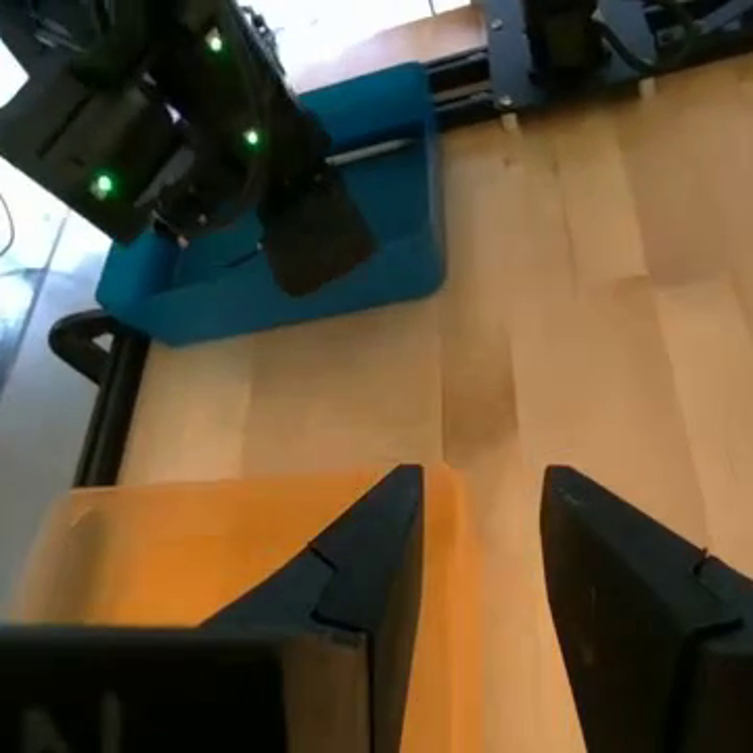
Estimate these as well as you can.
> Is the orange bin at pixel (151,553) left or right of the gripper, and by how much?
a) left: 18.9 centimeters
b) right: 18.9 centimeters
a
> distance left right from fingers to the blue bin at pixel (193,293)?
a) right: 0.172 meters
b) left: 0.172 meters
b
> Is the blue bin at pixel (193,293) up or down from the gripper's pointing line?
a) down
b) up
a
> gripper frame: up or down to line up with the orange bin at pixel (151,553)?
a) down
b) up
a
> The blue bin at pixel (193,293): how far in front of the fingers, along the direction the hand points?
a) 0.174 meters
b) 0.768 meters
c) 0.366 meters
c
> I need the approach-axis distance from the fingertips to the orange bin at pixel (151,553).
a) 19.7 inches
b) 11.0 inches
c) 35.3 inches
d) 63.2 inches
b
